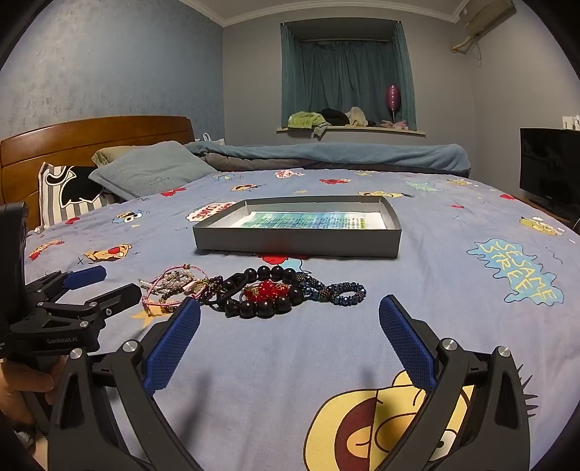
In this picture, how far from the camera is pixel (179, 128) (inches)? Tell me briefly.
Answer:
62 inches or so.
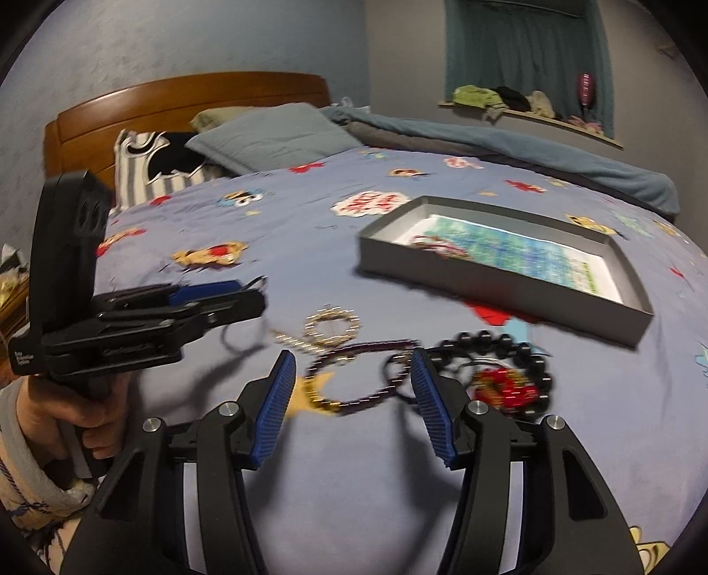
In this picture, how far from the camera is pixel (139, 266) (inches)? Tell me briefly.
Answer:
11 inches or so.
